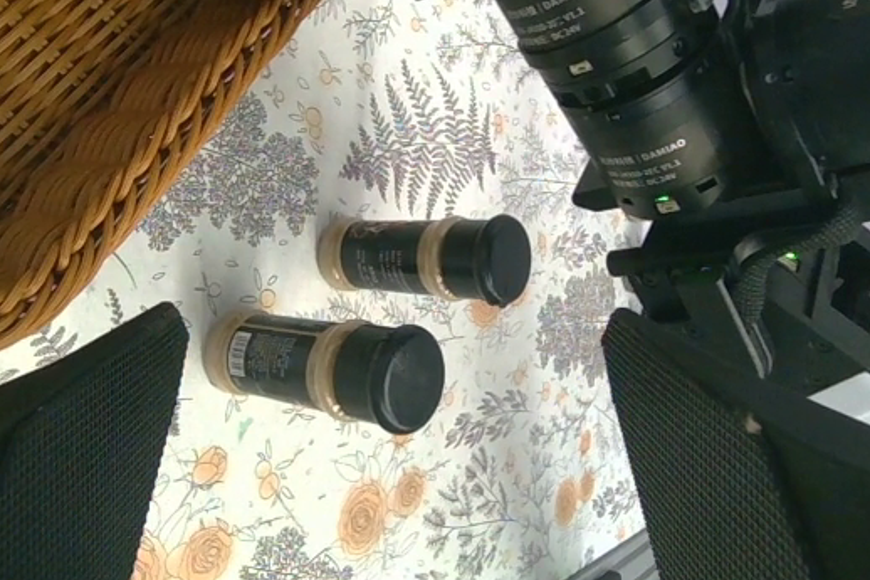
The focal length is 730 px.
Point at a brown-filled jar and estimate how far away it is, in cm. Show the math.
Location: (351, 369)
Opposite edges: (320, 409), (328, 322)
Size in pixels = sqrt((328 - 320)**2 + (409 - 322)**2) = 87 px
Real size ~ 3.3 cm
Depth = focal length * real size / size in pixels = 730 * 3.3 / 87 = 27.7 cm
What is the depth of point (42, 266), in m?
0.205
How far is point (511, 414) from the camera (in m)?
0.531
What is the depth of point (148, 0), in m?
0.290
